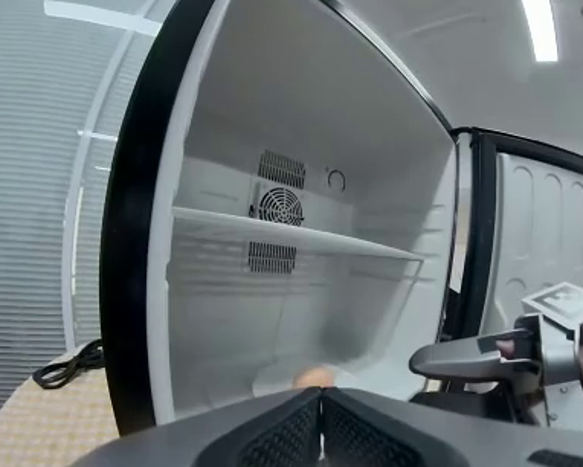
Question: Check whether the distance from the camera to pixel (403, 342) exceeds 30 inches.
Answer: no

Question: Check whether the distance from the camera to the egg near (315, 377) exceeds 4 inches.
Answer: yes

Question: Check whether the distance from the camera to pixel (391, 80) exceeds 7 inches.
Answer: yes

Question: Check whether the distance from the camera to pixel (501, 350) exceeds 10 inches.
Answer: no

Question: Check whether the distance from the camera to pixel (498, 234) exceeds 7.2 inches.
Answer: yes

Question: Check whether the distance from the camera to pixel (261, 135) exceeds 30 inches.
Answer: no

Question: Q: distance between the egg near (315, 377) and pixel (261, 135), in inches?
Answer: Roughly 14.1 inches.

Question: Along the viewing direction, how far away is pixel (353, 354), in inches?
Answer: Maybe 15.7 inches.

